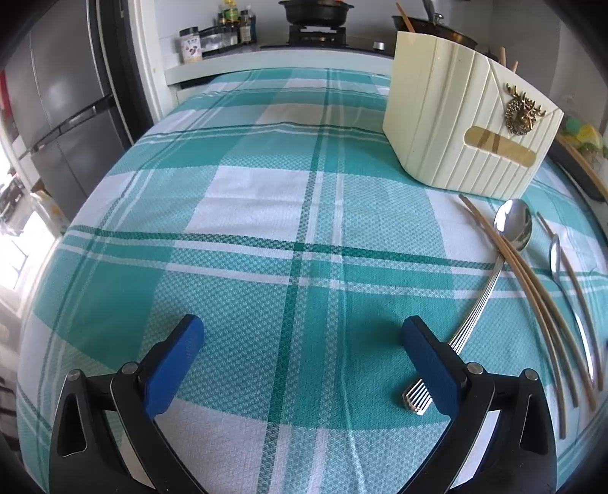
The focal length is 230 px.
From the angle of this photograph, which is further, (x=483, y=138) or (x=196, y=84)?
(x=196, y=84)

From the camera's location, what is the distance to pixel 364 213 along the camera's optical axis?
0.155 metres

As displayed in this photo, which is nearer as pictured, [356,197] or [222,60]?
[356,197]

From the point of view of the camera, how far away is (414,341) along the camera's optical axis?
9.1 cm

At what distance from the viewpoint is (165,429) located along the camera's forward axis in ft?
0.246

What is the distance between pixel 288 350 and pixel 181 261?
8.4cm

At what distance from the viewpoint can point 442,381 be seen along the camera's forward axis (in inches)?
2.51

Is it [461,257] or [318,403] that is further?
[461,257]

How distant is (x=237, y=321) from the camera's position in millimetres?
112

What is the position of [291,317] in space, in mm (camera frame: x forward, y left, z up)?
(113, 5, -33)

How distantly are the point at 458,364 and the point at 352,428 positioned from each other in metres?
0.054

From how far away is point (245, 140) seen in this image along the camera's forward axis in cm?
21.7

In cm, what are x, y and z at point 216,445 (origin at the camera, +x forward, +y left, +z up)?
(7.4, 3.9, -8.8)

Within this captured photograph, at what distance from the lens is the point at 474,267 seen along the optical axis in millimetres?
129

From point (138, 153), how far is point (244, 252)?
22.7 cm

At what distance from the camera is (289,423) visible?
0.083 metres

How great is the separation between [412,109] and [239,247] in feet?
0.572
